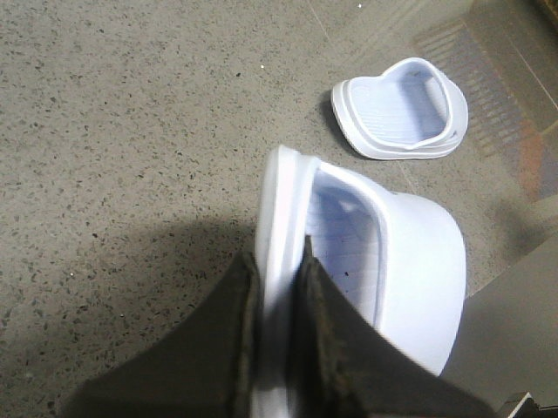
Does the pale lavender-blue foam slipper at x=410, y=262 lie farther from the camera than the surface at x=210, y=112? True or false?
false
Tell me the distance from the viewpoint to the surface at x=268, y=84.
approx. 37.0 cm
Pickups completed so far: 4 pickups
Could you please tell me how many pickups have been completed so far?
4 pickups have been completed so far.
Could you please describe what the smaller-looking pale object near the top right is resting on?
It is resting on a brownish-grey speckled surface.
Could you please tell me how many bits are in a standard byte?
Eight bits
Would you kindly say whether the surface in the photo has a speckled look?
Yes, it does
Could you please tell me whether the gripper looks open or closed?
Closed, or nearly so
